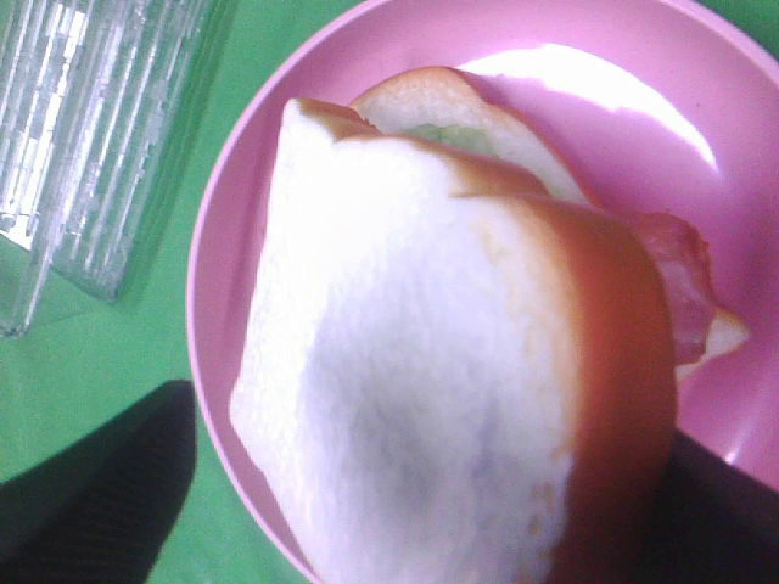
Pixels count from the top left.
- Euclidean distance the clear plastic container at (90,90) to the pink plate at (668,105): 23.9 cm
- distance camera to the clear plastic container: 27.7 cm
